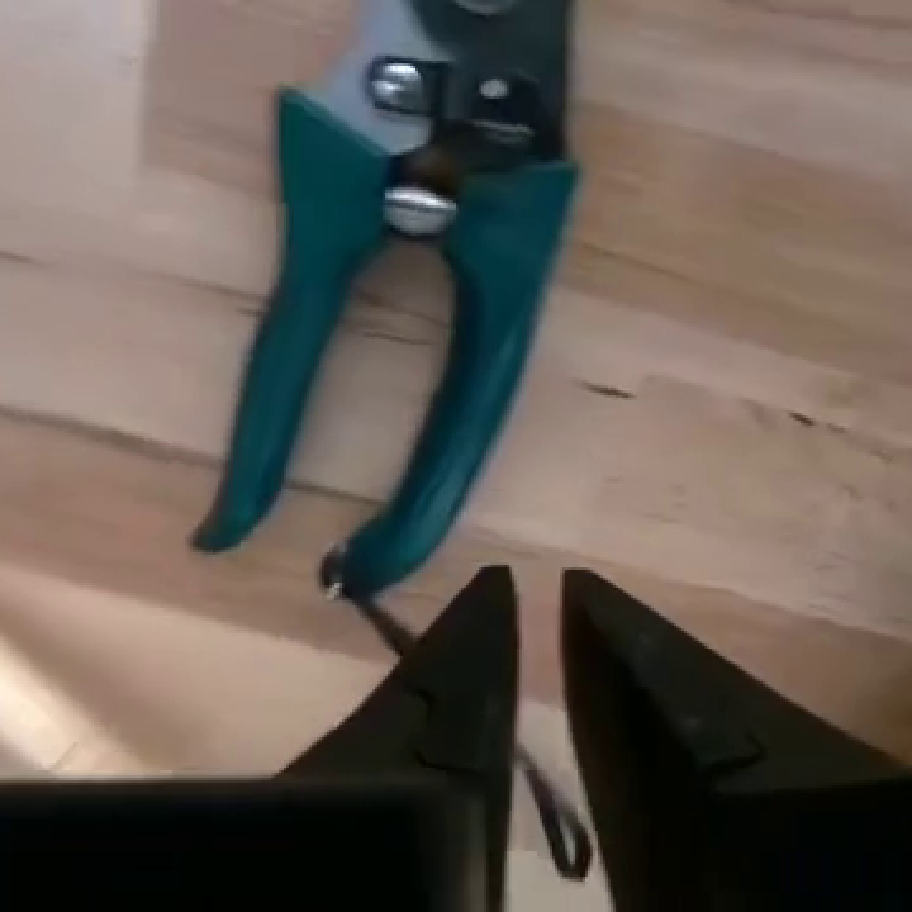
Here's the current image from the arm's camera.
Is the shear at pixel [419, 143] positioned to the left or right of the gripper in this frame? Left
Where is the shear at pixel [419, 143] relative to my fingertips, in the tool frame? Left: 2.0 cm / up: 5.7 cm / forward: 5.4 cm
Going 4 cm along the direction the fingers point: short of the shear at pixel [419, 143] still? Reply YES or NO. YES
